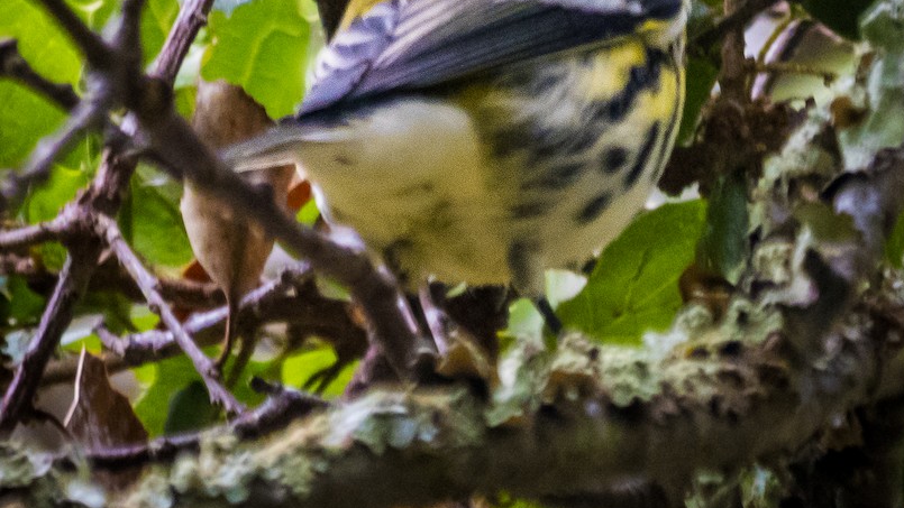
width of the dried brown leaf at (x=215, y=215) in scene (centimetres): 1.3
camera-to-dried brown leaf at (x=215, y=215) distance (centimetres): 29.8
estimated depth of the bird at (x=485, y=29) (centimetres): 30.7
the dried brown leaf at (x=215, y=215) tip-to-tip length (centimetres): 3.0
